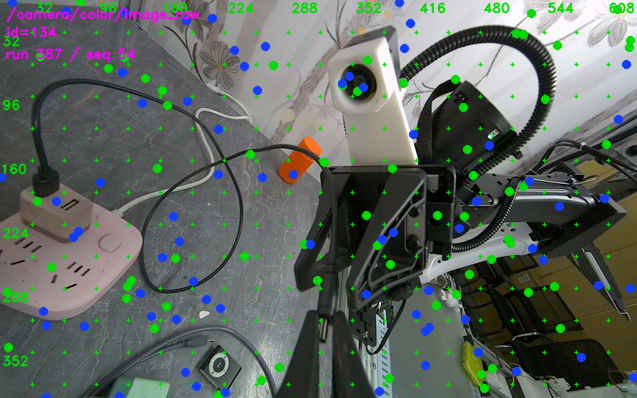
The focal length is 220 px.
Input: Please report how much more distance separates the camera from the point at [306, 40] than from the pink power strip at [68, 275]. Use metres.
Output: 0.347
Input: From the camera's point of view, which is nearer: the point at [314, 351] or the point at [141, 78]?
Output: point at [314, 351]
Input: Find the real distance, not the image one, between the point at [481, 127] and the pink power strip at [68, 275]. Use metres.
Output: 0.388
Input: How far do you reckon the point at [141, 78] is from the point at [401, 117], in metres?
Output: 0.537
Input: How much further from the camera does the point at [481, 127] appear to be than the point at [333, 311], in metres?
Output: 0.076
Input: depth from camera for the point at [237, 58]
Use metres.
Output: 0.595
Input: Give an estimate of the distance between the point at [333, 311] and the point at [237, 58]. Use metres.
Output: 0.674
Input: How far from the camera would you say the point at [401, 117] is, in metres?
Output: 0.134
